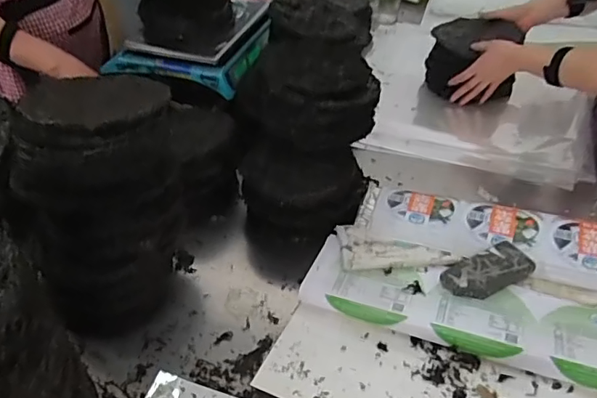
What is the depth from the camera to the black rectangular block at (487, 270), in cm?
80.4
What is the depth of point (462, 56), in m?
1.147
